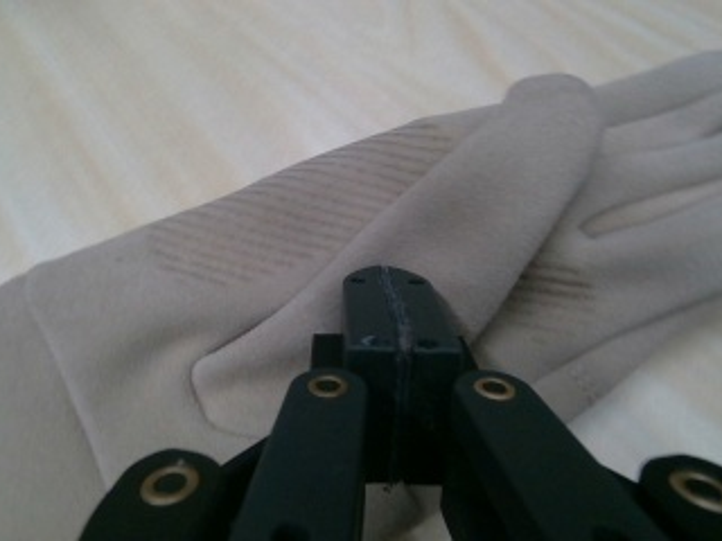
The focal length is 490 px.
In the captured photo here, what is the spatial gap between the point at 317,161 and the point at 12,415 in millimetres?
89

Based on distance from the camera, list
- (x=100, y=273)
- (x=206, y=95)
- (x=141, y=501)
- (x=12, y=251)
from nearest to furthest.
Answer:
(x=141, y=501)
(x=100, y=273)
(x=12, y=251)
(x=206, y=95)

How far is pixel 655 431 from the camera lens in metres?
0.091

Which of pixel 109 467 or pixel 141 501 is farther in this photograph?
pixel 109 467

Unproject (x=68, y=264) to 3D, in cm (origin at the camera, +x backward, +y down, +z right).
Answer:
(-12.0, -0.1, -7.4)

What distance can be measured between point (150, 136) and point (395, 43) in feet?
0.270

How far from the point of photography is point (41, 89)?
153mm

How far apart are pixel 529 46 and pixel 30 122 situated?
158 mm

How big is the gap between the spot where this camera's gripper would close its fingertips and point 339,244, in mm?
15

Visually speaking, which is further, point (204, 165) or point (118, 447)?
point (204, 165)

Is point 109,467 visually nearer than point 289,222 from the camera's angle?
Yes

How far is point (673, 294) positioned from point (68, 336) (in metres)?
0.121

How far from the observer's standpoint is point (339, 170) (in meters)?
0.122

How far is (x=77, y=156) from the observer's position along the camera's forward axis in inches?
5.55

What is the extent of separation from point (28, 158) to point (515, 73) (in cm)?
15.0

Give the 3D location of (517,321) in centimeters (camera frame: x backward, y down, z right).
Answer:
(-10.0, 1.0, 3.1)

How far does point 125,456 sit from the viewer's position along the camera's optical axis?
8.7 centimetres

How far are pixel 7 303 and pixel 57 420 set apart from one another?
0.138 feet

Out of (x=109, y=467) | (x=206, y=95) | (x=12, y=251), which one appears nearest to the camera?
(x=109, y=467)

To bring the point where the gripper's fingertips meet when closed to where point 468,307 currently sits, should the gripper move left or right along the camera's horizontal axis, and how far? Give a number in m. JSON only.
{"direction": "right", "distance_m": 0.019}

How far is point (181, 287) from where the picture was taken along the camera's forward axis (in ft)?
0.343

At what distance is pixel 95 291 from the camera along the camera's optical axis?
103 mm

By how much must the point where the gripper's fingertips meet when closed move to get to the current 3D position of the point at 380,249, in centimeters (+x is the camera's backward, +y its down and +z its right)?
(0.5, -1.1, 0.2)

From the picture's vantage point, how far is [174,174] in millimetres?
138

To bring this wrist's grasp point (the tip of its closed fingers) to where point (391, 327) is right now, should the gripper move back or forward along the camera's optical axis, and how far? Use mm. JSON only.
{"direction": "back", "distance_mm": 31}

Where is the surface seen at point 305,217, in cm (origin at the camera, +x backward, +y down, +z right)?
(-11.6, -1.3, -1.3)

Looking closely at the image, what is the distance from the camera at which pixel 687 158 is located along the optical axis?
121 millimetres
